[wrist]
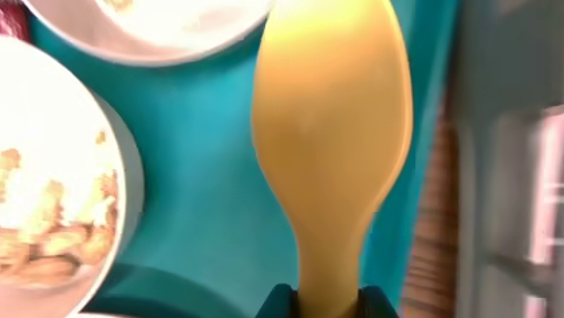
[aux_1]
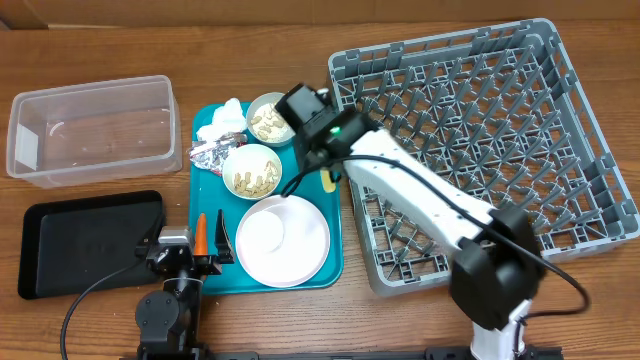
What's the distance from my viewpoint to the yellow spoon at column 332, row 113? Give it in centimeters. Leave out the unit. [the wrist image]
9.0
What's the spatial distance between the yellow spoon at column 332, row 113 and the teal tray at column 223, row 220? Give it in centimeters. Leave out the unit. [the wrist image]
13.5
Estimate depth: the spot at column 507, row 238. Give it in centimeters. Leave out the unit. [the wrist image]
14.5
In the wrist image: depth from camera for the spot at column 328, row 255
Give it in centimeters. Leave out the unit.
8.8
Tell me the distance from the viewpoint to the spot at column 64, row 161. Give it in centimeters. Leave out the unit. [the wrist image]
20.8
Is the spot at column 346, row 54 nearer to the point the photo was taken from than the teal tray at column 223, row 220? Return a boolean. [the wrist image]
true
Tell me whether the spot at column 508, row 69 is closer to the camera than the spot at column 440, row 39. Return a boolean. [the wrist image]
true
